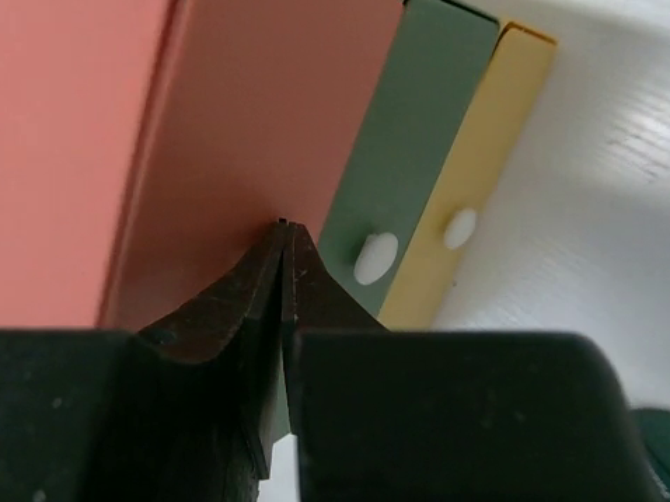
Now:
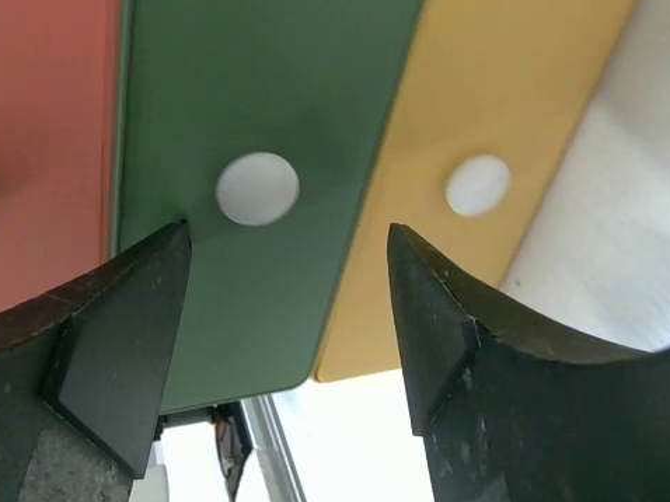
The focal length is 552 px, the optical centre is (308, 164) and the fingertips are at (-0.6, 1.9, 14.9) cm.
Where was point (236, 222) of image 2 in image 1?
[356, 285]
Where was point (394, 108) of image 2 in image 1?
[437, 188]
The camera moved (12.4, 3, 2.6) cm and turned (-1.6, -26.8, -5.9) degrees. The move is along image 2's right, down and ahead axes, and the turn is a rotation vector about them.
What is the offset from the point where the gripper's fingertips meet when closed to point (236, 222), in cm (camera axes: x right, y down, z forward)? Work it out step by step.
In image 1: (356, 285)
Lens distortion: small
Corrected for the turn = (356, 285) rotated by (1.6, 26.8, 5.9) degrees = (633, 307)
Parallax in x = 633 − 236 = 397 px
Pixels from centre = 633 − 308 = 325 px
Depth = (focal length × move right − pixels from centre × move ahead) / parallax = (552 × 12.4 − 325 × 2.6) / 397 = (6844.8 − 845) / 397 = 5999.8 / 397 = 15.1 cm
Right of the camera = (x − centre x) × depth / focal length = (236 − 308) × 15.1 / 552 = -2.0 cm
Down from the camera = (y − centre y) × depth / focal length = (222 − 164) × 15.1 / 552 = 1.6 cm
From the fingertips = (right, down, depth) − fingertips = (-2.0, 1.6, 15.1) − (-0.6, 1.9, 14.9) = (-1.4, -0.3, 0.2) cm
Is that point where the fingertips would close? yes
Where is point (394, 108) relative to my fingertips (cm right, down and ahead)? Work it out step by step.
In image 1: (437, 188)
Lens distortion: small
Corrected for the turn = (437, 188) rotated by (1.6, 26.8, 5.9) degrees = (766, 209)
Parallax in x = 766 − 394 = 372 px
Pixels from centre = 766 − 308 = 458 px
Depth = (focal length × move right − pixels from centre × move ahead) / parallax = (552 × 12.4 − 458 × 2.6) / 372 = (6844.8 − 1190.8) / 372 = 5654 / 372 = 15.2 cm
Right of the camera = (x − centre x) × depth / focal length = (394 − 308) × 15.2 / 552 = 2.4 cm
Down from the camera = (y − centre y) × depth / focal length = (108 − 164) × 15.2 / 552 = -1.5 cm
From the fingertips = (right, down, depth) − fingertips = (2.4, -1.5, 15.2) − (-0.6, 1.9, 14.9) = (3.0, -3.4, 0.3) cm
Is that point where the fingertips would close? no
